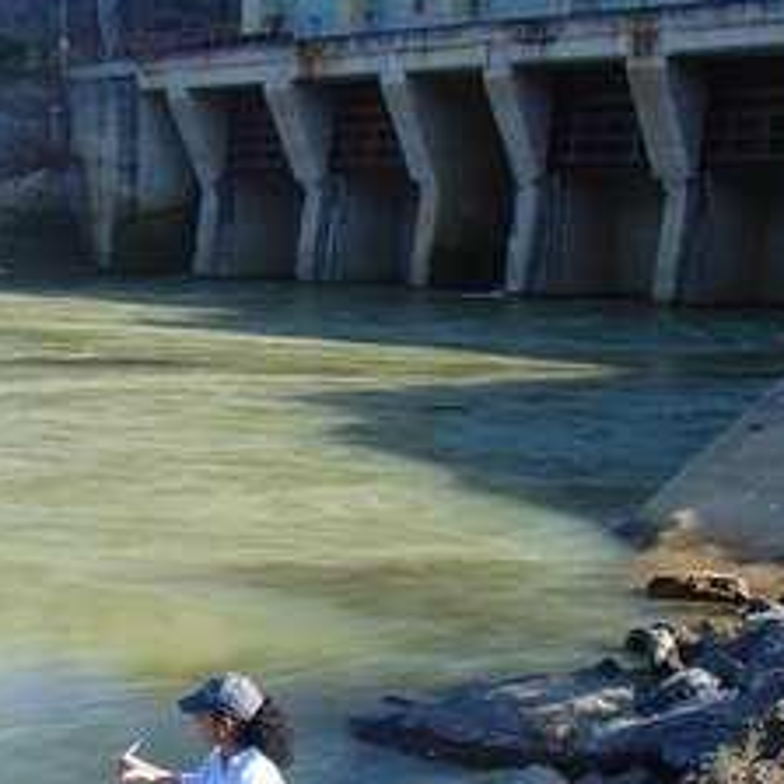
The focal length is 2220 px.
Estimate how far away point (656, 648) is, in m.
12.238
